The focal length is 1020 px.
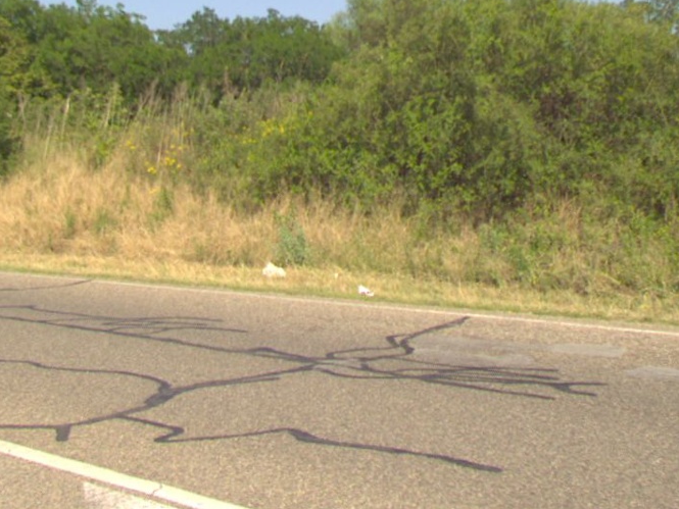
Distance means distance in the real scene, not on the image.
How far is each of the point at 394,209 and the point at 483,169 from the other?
1.72m

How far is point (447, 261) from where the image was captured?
12307 millimetres

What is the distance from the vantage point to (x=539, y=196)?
44.5 ft

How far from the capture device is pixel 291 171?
15.7m

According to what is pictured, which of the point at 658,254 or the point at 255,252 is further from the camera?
the point at 255,252

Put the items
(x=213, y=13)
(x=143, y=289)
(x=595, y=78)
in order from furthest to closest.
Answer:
1. (x=213, y=13)
2. (x=595, y=78)
3. (x=143, y=289)

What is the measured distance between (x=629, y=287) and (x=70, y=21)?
56000 mm

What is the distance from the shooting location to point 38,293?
11398 millimetres

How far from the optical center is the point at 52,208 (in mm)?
17577

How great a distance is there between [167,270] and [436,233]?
357cm

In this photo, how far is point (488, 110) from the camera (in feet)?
41.0

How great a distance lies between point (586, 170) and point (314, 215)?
4.04 meters

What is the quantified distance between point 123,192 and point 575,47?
26.7 feet

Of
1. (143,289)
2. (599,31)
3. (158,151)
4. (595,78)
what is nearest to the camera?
(143,289)

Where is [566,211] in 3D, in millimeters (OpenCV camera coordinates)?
(2876, -544, 13056)

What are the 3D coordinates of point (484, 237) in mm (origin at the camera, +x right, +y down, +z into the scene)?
(1870, -231, 13325)

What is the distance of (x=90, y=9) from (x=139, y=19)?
5851 mm

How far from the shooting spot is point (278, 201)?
15.5 meters

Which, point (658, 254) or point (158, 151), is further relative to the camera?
point (158, 151)

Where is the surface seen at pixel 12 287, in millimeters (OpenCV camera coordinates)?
(-3809, 358, 11886)

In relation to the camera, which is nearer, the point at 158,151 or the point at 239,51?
the point at 158,151

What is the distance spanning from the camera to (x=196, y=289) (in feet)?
38.2

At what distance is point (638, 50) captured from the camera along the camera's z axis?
492 inches
